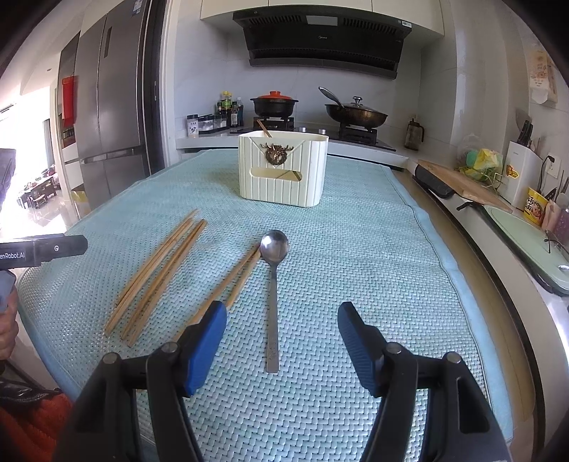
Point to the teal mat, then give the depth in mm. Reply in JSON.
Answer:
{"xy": [373, 267], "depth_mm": 261}

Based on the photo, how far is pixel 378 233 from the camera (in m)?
0.335

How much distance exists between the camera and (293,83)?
107.1 centimetres

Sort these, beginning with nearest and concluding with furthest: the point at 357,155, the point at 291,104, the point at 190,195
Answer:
the point at 190,195 → the point at 357,155 → the point at 291,104

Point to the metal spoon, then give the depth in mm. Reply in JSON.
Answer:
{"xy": [273, 284], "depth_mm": 233}

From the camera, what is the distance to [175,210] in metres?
0.380

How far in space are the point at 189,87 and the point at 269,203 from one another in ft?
3.059

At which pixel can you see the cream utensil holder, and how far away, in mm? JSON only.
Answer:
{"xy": [283, 169], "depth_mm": 366}

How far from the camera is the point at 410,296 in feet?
0.725

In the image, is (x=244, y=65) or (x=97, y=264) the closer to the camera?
(x=97, y=264)

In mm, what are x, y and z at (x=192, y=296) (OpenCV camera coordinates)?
(-93, 53, 212)

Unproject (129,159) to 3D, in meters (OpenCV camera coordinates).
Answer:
(-0.806, -0.462, 0.893)

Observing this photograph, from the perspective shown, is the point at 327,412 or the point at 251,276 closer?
the point at 327,412

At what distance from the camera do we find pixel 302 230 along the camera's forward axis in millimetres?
328

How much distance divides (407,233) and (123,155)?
130.8 cm

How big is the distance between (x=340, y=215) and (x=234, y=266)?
0.212 m

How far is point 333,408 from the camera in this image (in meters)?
0.126

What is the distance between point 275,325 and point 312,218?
0.700ft

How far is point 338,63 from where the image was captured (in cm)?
87.9

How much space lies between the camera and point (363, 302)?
217mm
